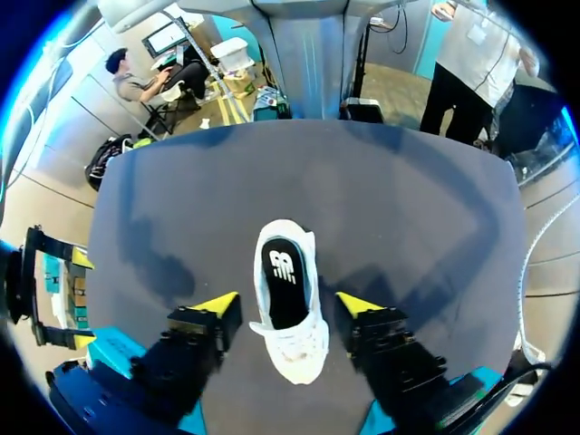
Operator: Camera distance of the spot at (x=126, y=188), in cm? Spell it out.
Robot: Forty-eight centimetres.
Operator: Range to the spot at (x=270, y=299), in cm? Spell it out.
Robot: Twenty-eight centimetres.
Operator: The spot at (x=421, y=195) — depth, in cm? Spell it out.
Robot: Thirty-four centimetres.
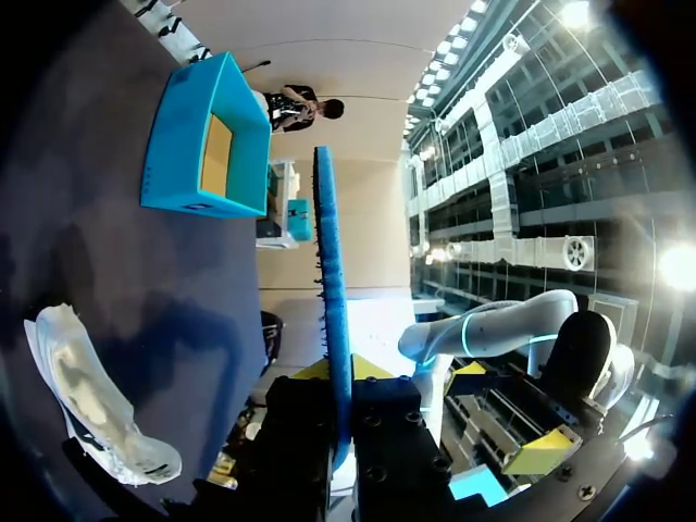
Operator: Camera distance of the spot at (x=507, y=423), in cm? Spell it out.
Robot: Two hundred ninety-six centimetres.
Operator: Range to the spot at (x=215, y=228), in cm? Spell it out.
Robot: Fifty-eight centimetres.
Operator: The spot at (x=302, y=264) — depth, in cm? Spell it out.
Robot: Two hundred thirty-six centimetres.
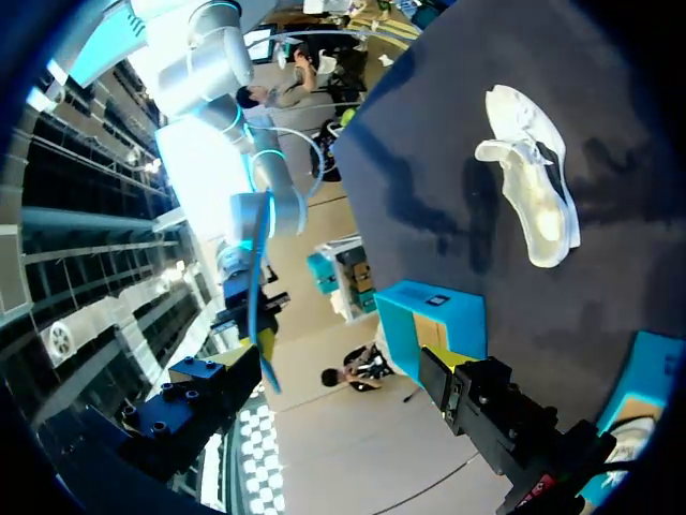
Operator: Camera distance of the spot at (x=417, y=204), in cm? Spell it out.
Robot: Sixty-one centimetres.
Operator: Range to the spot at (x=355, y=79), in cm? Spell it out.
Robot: One hundred sixty-two centimetres.
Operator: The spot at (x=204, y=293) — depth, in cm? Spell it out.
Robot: Five hundred fifty-seven centimetres.
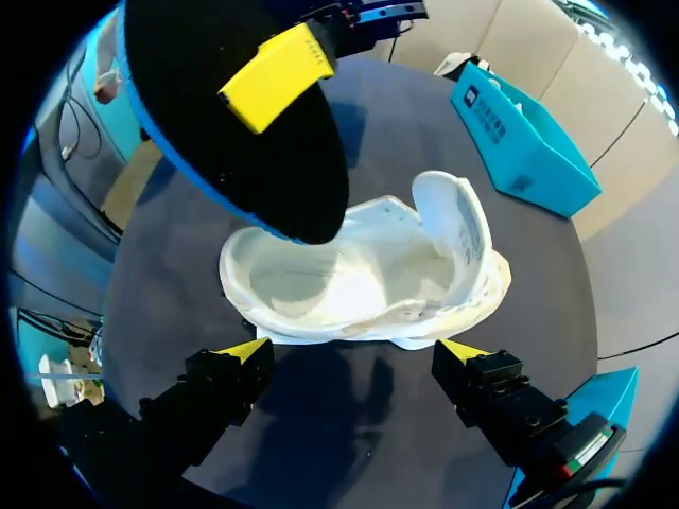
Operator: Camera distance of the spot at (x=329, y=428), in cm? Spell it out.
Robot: Eighteen centimetres.
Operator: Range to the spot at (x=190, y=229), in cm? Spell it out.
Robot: Twenty-four centimetres.
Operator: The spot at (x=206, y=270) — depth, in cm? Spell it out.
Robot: Twenty-two centimetres.
